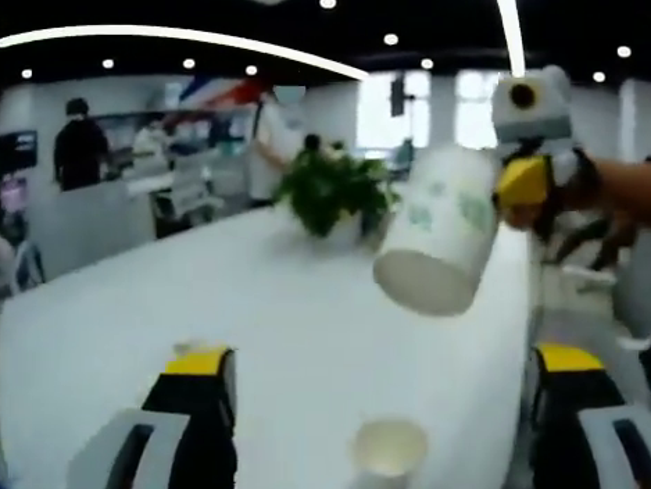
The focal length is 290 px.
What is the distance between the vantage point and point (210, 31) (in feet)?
10.117

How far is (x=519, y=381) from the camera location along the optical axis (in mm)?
352

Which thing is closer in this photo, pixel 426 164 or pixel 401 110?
pixel 426 164

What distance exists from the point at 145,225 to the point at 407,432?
9.815ft

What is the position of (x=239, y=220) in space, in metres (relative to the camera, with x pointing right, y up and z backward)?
(-0.385, 0.103, -1.277)

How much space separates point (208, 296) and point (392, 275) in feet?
2.009

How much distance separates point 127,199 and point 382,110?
477.0cm

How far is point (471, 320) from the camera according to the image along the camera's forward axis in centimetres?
52.7

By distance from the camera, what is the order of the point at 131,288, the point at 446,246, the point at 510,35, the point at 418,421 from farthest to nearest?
the point at 510,35 > the point at 131,288 > the point at 418,421 > the point at 446,246

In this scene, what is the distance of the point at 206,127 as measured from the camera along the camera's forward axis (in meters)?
4.921

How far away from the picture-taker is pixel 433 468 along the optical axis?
0.254 metres

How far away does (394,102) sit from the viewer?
2.122 meters

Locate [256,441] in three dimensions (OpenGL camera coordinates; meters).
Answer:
(-0.099, -0.252, -0.313)

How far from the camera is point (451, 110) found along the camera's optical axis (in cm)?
470.8

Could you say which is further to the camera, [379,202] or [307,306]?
[379,202]

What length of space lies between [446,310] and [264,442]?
1.019 ft

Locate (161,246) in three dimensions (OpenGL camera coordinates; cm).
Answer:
(-61.6, -1.7, -98.3)

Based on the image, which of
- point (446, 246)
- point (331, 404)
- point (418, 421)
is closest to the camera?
point (446, 246)

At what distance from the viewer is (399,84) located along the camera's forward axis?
1.982 meters

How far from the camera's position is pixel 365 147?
5711mm

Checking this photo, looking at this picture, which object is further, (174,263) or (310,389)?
(174,263)

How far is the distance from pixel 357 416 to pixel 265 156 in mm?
1469

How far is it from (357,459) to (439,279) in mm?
198
